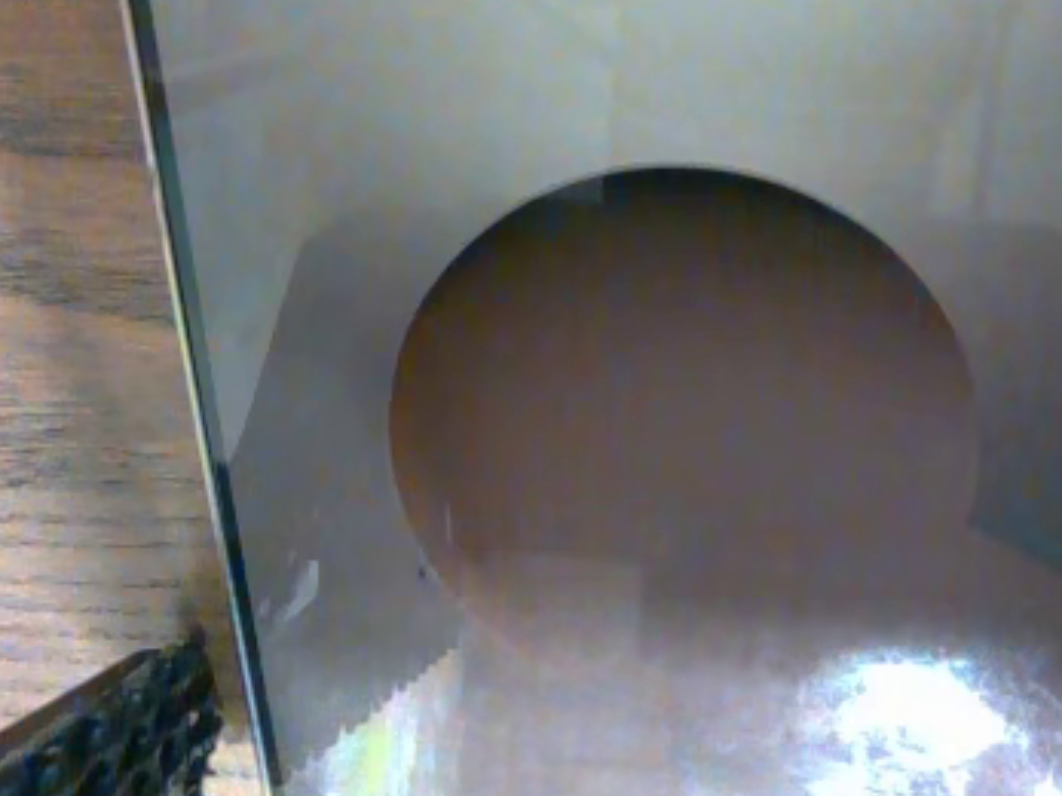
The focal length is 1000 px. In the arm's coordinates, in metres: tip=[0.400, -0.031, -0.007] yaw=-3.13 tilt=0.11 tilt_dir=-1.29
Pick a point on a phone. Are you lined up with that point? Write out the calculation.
Phone: pixel (693, 179)
Going straight down, the gripper lands at: (658, 717)
Offset right in the picture ≈ 0.003 m
Offset up in the picture ≈ 0.052 m
Picture right, in the arm's axes = (cos(yaw), sin(yaw)) = (cos(-3.13), sin(-3.13)) = (-1.000, -0.012)
Picture up, in the arm's axes = (-sin(yaw), cos(yaw)) = (0.012, -1.000)
Move = offset right × picture right + offset up × picture up = 0.003 × (-1.000, -0.012) + 0.052 × (0.012, -1.000) = (-0.002, -0.052) m
New position = tip + move = (0.400, -0.031) + (-0.002, -0.052) = (0.398, -0.083) m
Length of the move = √((-0.002)² + (-0.052)²) = 0.052 m
Lined up (within 0.02 m)? 0.052 ≥ 0.02, so no
